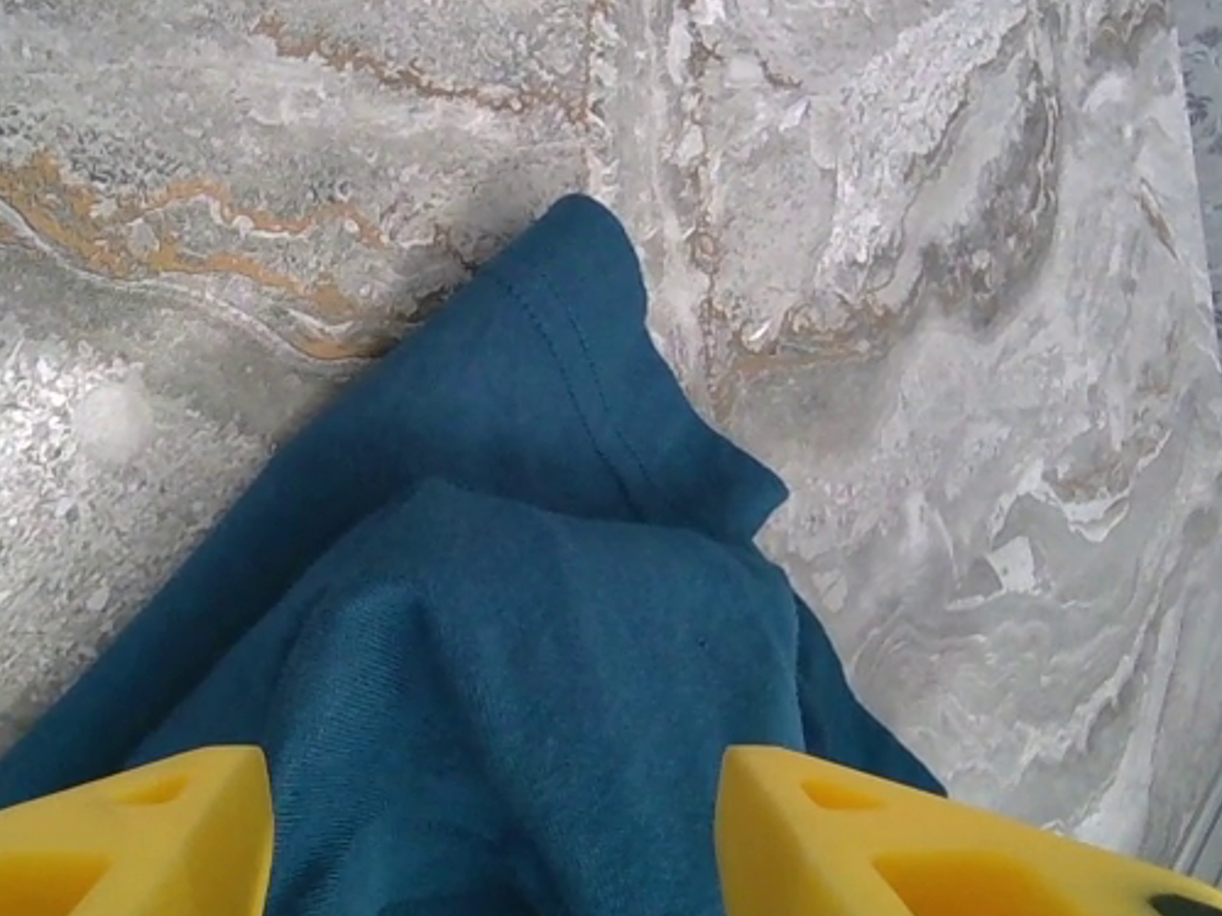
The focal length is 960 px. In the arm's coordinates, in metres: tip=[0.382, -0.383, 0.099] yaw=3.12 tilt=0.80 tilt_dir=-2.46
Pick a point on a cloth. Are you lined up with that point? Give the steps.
Cloth: at (493, 620)
Going straight down, the gripper lands at: (301, 717)
Error right in the image ~ 0.028 m
Error up in the image ~ 0.011 m
Image right, in the arm's axes = (cos(yaw), sin(yaw)) = (cos(3.12), sin(3.12)) = (-1.000, 0.022)
Image up, in the arm's axes = (-sin(yaw), cos(yaw)) = (-0.022, -1.000)
Move = error right * image right + error up * image up = 0.028 * (-1.000, 0.022) + 0.011 * (-0.022, -1.000) = (-0.028, -0.010) m
Goal = tip + move = (0.382, -0.383) + (-0.028, -0.010) = (0.354, -0.393) m
Distance to move = sqrt((-0.028)**2 + (-0.010)**2) = 0.030 m
Lined up (within 0.02 m)? 0.030 >= 0.02, so no
